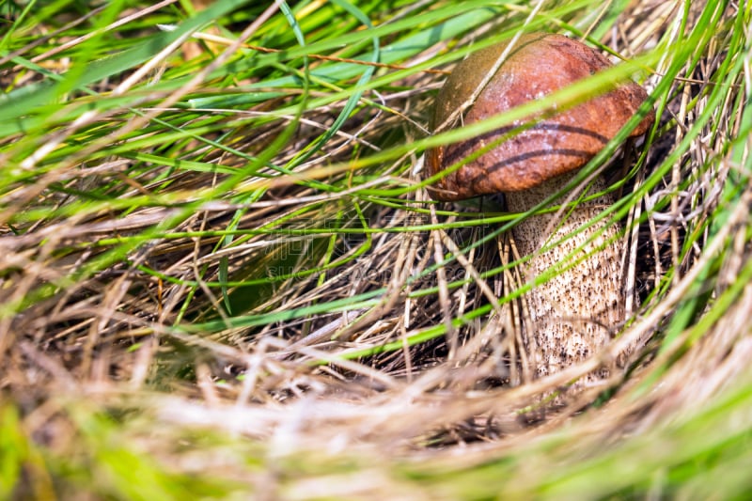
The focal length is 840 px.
max dimension of the brown mushroom cap @ <539, 140> (centimeters)	6.6
the mushroom stem @ <574, 289> grasp width (centimeters)	3.2
longest side of the mushroom @ <541, 177> (centimeters)	10.6
estimated width of the mushroom @ <541, 177> (centimeters)	7.0
